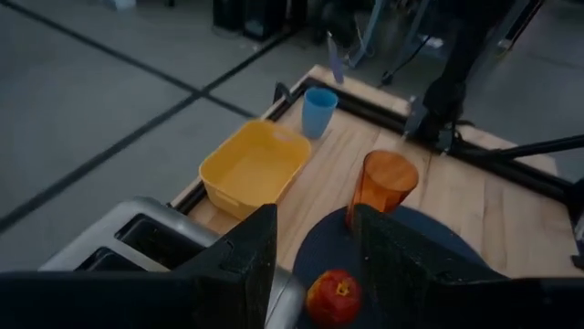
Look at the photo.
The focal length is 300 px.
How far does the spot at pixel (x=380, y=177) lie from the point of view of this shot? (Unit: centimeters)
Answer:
49.7 centimeters
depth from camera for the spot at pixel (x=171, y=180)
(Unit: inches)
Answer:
64.4 inches
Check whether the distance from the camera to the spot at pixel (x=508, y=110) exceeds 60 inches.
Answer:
Yes
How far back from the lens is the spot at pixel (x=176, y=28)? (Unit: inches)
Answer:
113.8 inches
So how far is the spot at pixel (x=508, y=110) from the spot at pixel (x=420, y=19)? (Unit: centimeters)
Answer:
124.5 centimeters
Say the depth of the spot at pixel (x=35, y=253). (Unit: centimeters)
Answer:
126.7 centimeters
